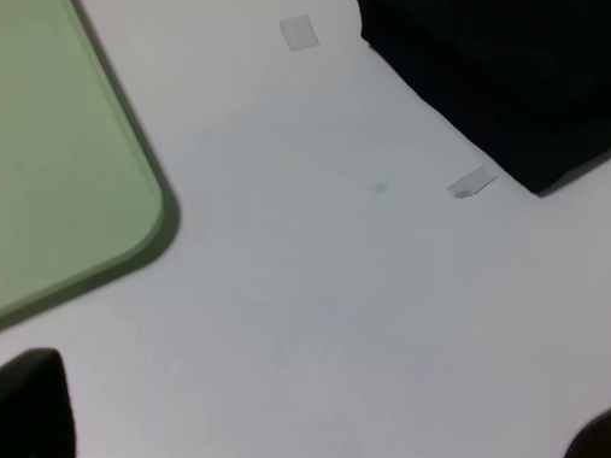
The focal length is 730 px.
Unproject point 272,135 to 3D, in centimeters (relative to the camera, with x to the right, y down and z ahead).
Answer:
(-1.9, -5.6, 43.7)

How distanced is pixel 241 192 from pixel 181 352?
9.7 cm

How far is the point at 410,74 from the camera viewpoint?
434mm

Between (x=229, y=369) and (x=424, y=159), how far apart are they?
0.161m

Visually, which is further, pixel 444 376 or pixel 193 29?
pixel 193 29

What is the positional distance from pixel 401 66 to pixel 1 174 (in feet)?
0.786

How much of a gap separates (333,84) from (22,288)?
0.212m

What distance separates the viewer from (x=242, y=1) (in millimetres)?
489

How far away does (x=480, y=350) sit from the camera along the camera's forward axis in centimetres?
36.7

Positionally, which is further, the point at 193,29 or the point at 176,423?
the point at 193,29

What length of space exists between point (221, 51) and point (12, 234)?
6.63 inches

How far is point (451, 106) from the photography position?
0.417m

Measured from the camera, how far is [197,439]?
1.169 feet

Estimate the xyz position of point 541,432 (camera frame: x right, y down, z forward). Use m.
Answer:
(0.111, 0.095, 0.347)

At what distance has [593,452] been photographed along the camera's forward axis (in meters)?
0.341

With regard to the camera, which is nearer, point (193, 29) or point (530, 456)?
point (530, 456)

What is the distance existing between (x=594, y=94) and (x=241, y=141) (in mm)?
205

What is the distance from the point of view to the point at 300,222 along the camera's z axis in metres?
0.408

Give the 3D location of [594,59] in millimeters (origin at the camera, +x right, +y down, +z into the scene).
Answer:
(165, -97, 412)

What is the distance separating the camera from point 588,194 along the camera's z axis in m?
0.402

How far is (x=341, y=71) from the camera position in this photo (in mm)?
456
